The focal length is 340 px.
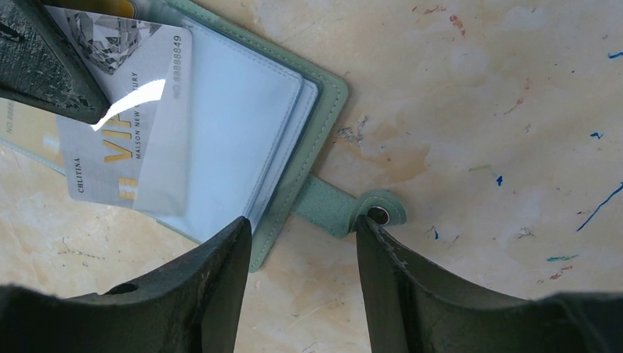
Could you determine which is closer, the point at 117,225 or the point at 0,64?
the point at 0,64

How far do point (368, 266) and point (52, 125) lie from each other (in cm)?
15.4

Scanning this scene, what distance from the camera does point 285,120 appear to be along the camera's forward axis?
13.4 centimetres

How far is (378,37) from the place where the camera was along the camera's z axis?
0.125 metres

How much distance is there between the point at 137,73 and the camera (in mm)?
133

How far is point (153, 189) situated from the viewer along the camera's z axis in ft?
0.514

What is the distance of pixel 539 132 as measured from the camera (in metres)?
0.126

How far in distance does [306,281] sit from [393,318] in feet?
0.295

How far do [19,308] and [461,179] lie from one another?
138 millimetres

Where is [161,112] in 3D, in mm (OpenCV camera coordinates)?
(-63, -27, 141)

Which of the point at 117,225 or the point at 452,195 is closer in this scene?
the point at 452,195

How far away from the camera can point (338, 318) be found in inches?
6.87

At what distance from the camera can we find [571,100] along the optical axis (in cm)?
12.0

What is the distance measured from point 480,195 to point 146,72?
14.3 cm

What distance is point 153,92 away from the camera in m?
0.138

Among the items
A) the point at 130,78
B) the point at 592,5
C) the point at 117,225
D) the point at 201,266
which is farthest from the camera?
the point at 117,225

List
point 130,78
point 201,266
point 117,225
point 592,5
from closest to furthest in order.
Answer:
point 201,266 < point 592,5 < point 130,78 < point 117,225

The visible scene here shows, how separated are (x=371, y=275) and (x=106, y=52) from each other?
127mm

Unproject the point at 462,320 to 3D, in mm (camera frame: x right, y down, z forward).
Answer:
(22, 21, 48)

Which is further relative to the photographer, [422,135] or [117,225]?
[117,225]

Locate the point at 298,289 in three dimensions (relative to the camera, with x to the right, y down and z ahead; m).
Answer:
(-0.006, 0.058, 0.173)

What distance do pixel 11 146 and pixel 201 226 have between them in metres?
0.101

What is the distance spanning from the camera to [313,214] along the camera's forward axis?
0.512ft
